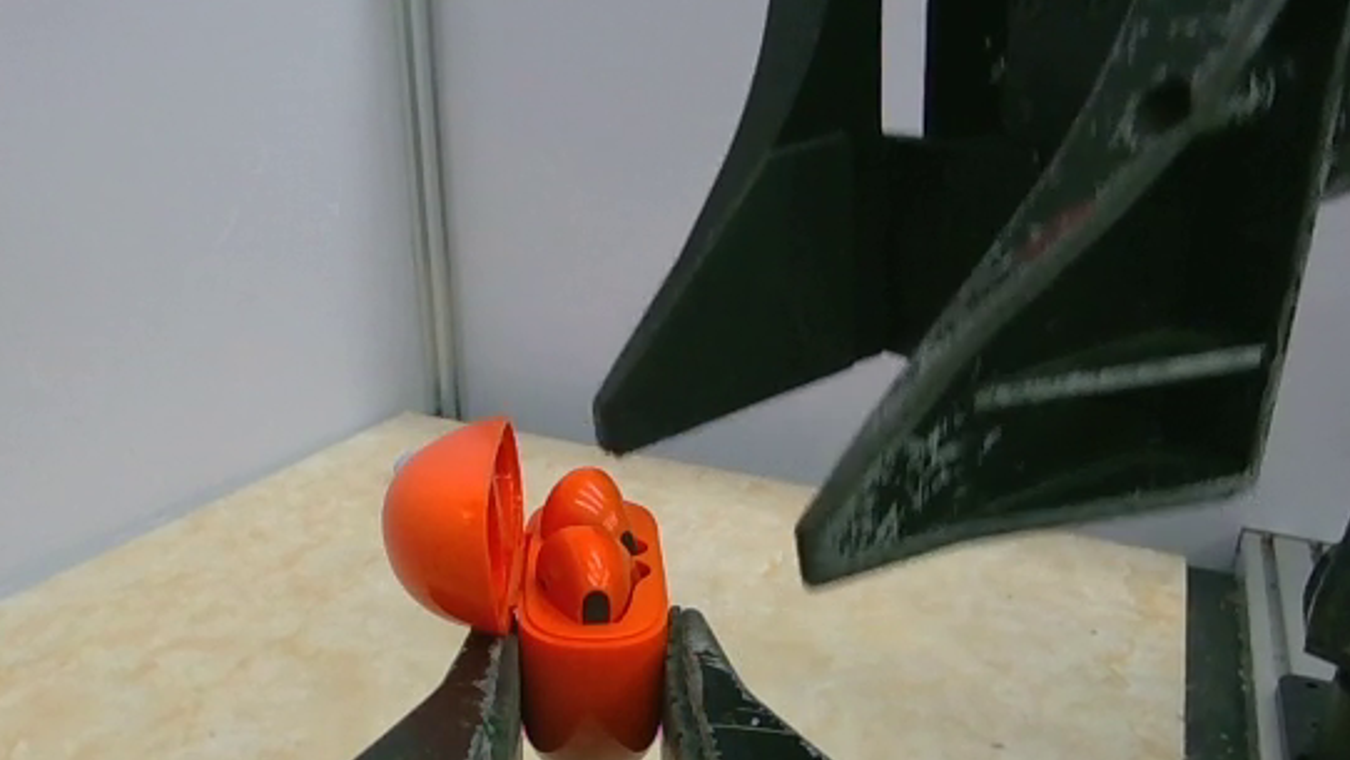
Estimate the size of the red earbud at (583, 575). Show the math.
True span: about 1.2 cm
Edges: (536, 575), (631, 575)
Apparent span = 631 - 536 = 95 px
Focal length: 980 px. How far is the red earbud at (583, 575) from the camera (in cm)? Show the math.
Distance = focal length * true span / apparent span = 980 * 1.2 / 95 = 12.4 cm
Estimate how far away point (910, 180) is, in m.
0.205
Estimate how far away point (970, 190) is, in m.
0.194
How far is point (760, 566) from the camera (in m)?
0.683
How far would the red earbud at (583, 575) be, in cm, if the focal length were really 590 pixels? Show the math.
Distance = focal length * true span / apparent span = 590 * 1.2 / 95 = 7.5 cm
